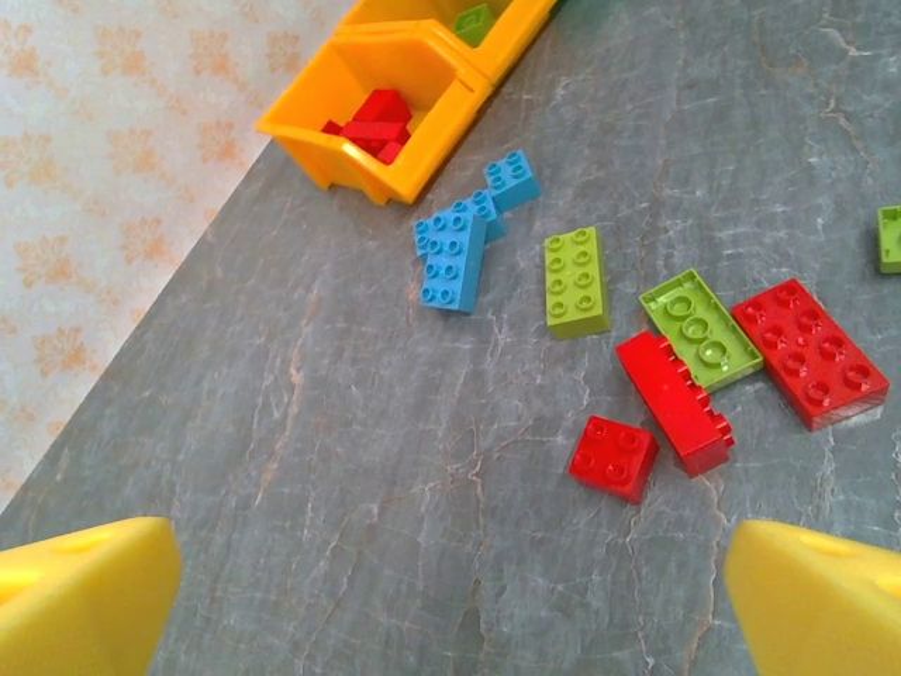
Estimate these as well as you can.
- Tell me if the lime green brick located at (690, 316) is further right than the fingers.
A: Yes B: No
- A
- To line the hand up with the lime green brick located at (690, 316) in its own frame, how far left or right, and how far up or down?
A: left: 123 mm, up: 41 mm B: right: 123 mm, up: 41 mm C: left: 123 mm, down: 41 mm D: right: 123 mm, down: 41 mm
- D
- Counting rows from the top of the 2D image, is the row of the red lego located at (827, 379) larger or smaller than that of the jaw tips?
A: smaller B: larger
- A
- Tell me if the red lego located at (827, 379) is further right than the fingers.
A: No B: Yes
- B
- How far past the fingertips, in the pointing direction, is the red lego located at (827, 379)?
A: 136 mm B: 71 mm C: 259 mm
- A
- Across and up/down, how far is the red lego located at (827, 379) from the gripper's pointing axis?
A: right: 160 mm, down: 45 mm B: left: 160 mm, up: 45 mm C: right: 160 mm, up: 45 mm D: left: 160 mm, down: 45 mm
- A
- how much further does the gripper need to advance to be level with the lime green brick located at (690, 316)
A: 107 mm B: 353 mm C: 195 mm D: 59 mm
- C
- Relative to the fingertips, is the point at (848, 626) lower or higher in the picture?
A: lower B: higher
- A
